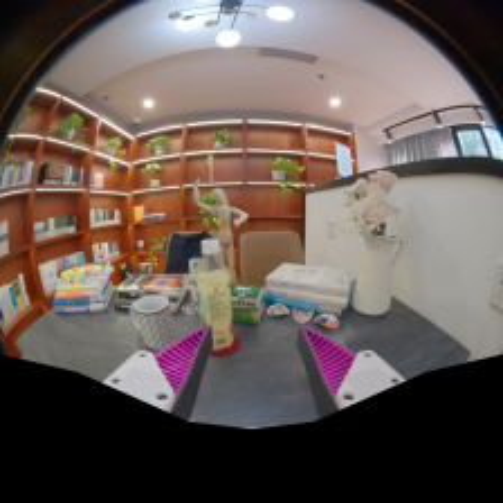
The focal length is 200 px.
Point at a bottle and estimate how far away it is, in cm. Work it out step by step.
Pixel: (212, 277)
Opposite edges: (201, 298), (230, 294)
Size in pixels = √((230 - 201)² + (298 - 294)²) = 29 px
Physical size ≈ 5.1 cm
Depth = focal length × physical size / size in pixels = 200 × 5.1 / 29 = 35.2 cm
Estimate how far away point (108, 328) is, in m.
0.362
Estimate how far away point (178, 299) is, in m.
0.526
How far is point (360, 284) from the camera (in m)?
0.443
